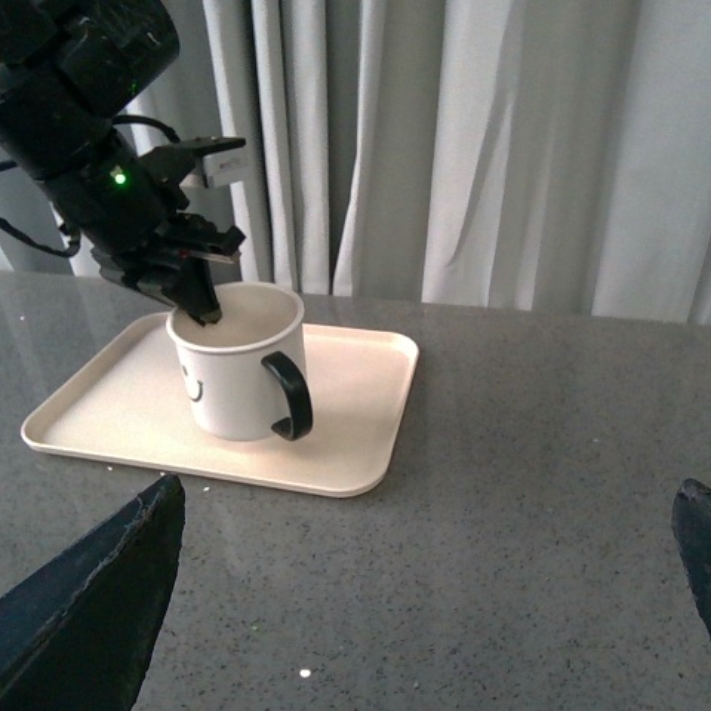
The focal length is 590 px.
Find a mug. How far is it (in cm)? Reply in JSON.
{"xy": [240, 362], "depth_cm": 38.8}
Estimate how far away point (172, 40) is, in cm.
31.9
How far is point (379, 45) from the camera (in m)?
0.535
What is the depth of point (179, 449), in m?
0.465
